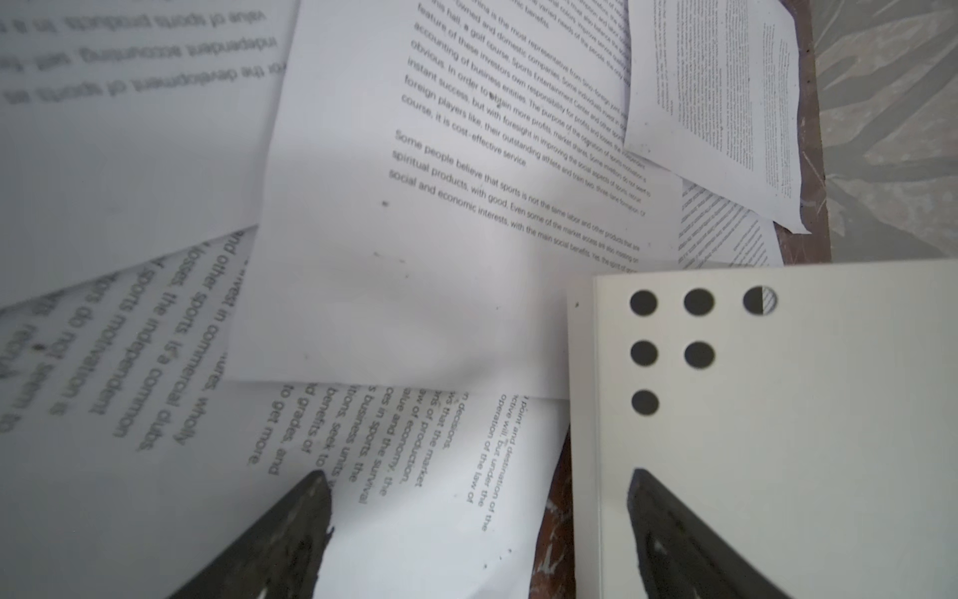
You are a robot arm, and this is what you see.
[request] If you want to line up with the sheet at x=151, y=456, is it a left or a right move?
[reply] left
